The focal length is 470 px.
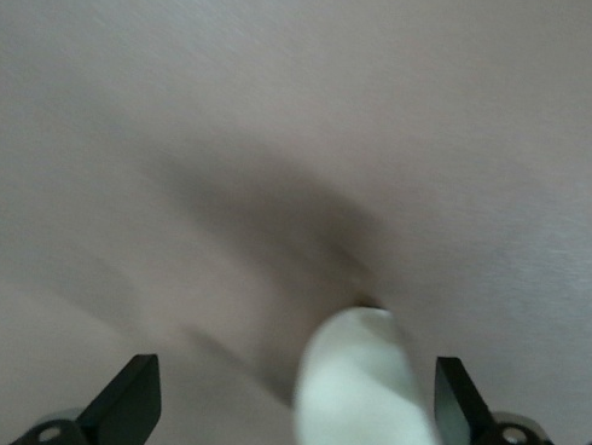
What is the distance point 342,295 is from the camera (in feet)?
0.558

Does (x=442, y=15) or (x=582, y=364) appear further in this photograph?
(x=582, y=364)

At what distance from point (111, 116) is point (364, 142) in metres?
0.085

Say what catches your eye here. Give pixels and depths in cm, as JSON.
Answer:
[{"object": "bun", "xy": [361, 402], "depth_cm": 14.7}]

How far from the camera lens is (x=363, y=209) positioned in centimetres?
16.2

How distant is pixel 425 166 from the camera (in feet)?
0.517

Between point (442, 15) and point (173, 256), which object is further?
point (173, 256)

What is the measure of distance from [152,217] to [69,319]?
0.051m

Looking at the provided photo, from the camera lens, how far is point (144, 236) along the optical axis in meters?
0.168

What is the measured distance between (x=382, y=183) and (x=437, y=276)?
0.040 meters

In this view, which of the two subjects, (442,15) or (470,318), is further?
(470,318)

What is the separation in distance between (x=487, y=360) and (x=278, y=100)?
123 mm

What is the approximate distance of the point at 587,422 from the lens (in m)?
0.179

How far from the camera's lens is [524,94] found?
0.150 metres

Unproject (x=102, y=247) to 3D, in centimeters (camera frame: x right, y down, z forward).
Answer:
(-6.8, 0.9, 16.9)

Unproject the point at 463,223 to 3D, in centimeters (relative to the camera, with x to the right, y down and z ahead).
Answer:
(5.9, 0.0, 16.2)

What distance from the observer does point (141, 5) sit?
0.150 m

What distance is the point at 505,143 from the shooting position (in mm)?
155
